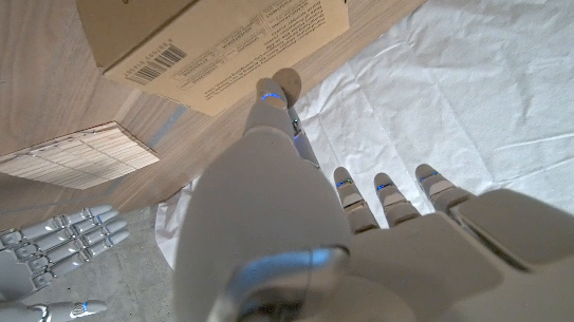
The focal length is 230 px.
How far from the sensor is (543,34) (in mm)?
326

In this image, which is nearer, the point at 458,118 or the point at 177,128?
the point at 458,118

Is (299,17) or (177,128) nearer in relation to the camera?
(299,17)

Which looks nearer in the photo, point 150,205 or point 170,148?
point 170,148

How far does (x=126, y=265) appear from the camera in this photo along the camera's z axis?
0.779m

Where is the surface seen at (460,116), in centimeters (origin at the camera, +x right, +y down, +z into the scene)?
(31.1, -7.3, 39.6)

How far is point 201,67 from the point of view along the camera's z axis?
23.7 cm

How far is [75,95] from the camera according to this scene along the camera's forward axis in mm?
302

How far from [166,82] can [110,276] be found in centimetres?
76.2

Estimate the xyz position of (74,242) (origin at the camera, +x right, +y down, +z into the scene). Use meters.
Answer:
(-0.332, 0.119, 0.396)

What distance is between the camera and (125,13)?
191 mm

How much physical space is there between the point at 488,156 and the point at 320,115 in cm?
33.4

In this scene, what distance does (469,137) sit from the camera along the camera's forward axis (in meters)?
0.390

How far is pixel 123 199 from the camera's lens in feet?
2.290

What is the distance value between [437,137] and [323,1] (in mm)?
331

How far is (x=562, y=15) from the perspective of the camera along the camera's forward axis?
0.314 m

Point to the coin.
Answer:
[283,80]

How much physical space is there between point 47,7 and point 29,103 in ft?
0.431

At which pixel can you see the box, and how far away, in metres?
[213,29], 0.202 metres
